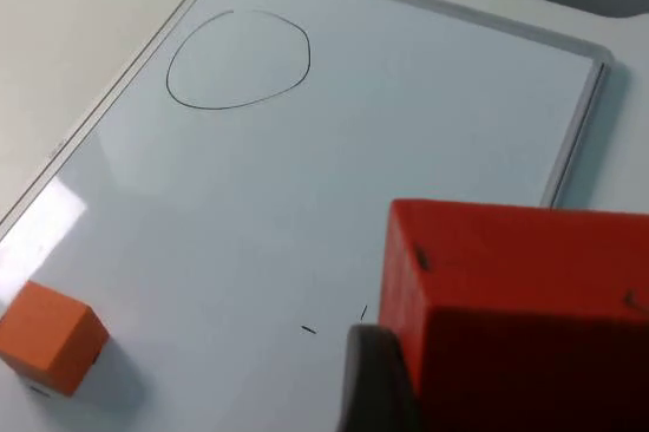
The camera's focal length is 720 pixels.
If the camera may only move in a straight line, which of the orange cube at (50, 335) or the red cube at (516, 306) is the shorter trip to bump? the red cube
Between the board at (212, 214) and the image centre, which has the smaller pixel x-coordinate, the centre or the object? the object
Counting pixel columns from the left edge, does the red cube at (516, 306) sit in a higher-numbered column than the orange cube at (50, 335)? yes
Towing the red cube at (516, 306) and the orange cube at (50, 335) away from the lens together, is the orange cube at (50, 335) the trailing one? no
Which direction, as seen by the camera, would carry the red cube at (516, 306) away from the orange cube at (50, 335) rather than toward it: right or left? right
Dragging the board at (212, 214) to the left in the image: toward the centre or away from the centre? away from the centre
